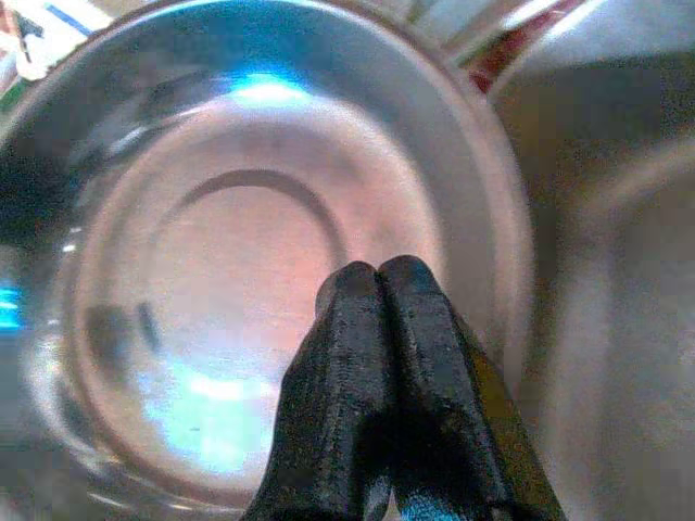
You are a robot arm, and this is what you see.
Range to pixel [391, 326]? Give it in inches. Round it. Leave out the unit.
3
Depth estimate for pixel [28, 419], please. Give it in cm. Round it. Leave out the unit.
14
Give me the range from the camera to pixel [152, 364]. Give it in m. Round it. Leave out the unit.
0.15
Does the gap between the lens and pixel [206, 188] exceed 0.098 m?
yes
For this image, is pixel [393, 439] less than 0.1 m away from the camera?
yes
